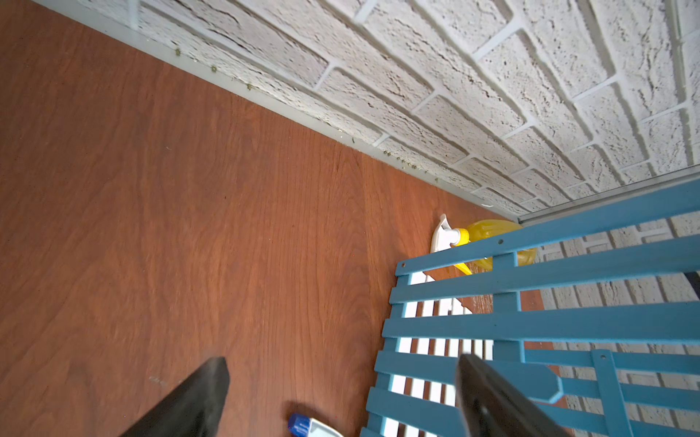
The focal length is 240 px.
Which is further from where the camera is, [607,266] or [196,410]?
[607,266]

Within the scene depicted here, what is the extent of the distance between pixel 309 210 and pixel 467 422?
0.241 metres

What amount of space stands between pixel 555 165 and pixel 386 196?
1.233 feet

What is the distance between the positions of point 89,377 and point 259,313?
11.5 centimetres

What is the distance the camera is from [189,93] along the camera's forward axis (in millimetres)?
251

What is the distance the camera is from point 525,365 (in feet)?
0.543

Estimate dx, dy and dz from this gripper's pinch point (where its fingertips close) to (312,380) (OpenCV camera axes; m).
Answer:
(-0.032, 0.094, 0.150)

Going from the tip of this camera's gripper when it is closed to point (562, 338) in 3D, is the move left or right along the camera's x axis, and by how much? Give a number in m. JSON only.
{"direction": "right", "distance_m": 0.141}

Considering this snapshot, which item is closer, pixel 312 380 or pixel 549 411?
pixel 312 380

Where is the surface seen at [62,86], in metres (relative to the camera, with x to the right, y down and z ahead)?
(-0.224, -0.104, 0.195)

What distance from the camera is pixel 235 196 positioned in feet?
0.820

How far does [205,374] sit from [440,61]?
0.342m

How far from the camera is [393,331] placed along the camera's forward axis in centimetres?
29.4

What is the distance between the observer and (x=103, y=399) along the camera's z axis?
16.4 cm

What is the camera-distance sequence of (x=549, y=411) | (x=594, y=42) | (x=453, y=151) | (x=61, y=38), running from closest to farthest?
(x=61, y=38)
(x=594, y=42)
(x=549, y=411)
(x=453, y=151)

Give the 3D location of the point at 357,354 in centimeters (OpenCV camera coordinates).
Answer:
(1.5, 13.9, 28.1)

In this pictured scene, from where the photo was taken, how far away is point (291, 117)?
1.072 feet

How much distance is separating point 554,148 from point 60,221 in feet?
2.115

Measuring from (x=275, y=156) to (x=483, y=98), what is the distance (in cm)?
28.8

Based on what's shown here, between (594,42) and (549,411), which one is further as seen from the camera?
(549,411)

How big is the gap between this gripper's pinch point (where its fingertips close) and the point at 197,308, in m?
0.167

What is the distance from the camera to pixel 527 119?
37.0 centimetres

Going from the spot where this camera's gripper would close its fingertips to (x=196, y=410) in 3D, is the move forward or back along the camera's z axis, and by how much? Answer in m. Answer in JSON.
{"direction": "back", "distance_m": 0.020}

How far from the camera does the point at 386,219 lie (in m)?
0.368

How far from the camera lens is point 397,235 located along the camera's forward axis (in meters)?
0.375

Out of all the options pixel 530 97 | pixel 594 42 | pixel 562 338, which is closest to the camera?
pixel 562 338

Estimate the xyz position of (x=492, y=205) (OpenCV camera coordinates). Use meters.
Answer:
(0.386, -0.047, 0.639)
